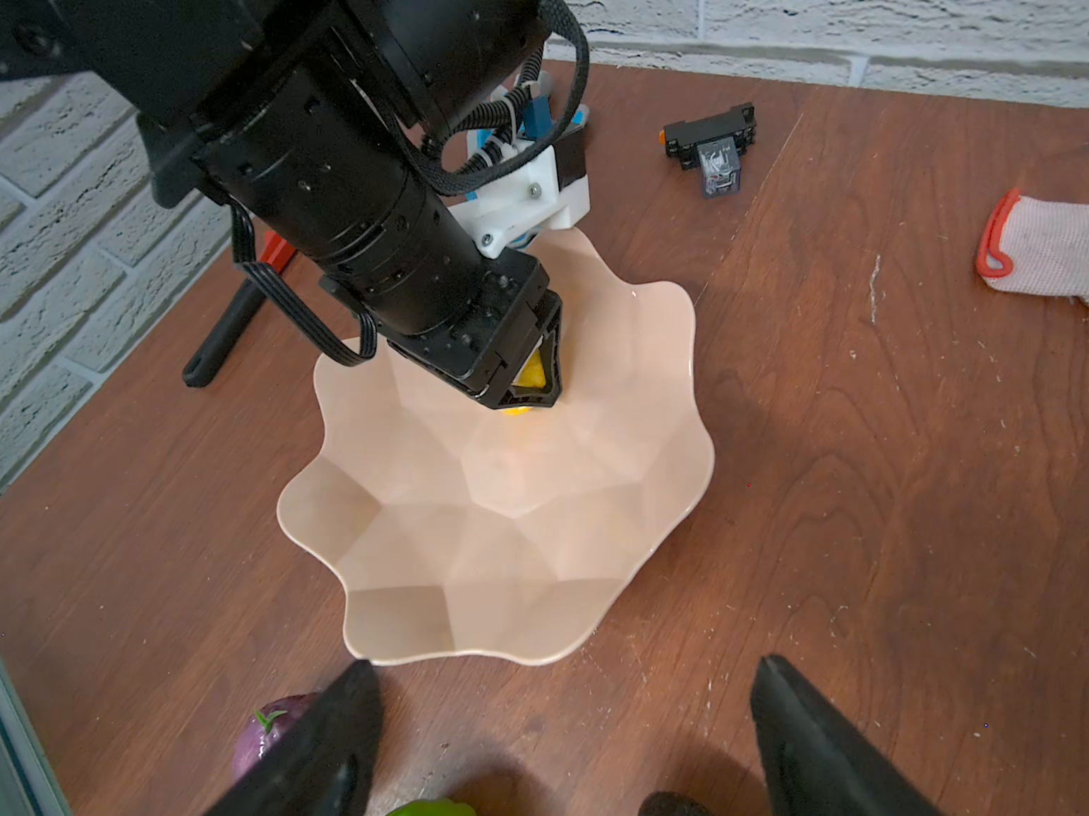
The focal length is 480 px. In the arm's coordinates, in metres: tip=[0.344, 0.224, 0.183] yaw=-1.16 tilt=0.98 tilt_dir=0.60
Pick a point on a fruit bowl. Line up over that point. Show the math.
Fruit bowl: pixel (500, 585)
Going straight down, the gripper lands at: (656, 681)
Offset right in the image ≈ -0.078 m
Offset up in the image ≈ 0.045 m
Image right, in the arm's axes = (cos(yaw), sin(yaw)) = (cos(-1.16), sin(-1.16)) = (0.399, -0.917)
Image up, in the arm's axes = (-sin(yaw), cos(yaw)) = (0.917, 0.399)
Move = offset right × image right + offset up × image up = -0.078 × (0.399, -0.917) + 0.045 × (0.917, 0.399) = (0.010, 0.089) m
New position = tip + move = (0.344, 0.224) + (0.010, 0.089) = (0.354, 0.313) m
Distance to move = √(0.010² + 0.089²) = 0.090 m
Already lined up (within 0.02 m)? 0.090 ≥ 0.02, so no
